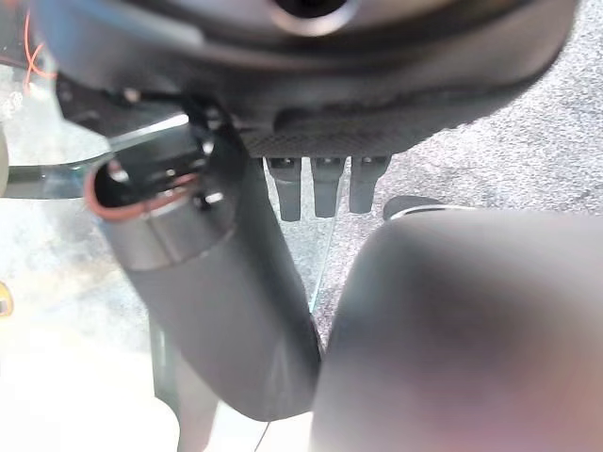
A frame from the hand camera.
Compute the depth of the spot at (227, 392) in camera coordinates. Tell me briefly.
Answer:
9.0 cm or so.
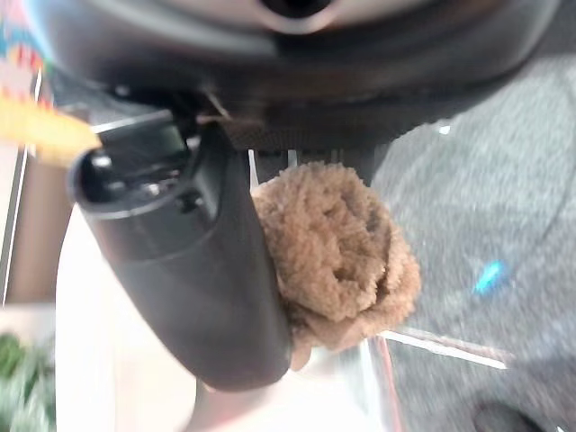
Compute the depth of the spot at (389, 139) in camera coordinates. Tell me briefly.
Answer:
7.1 cm or so.
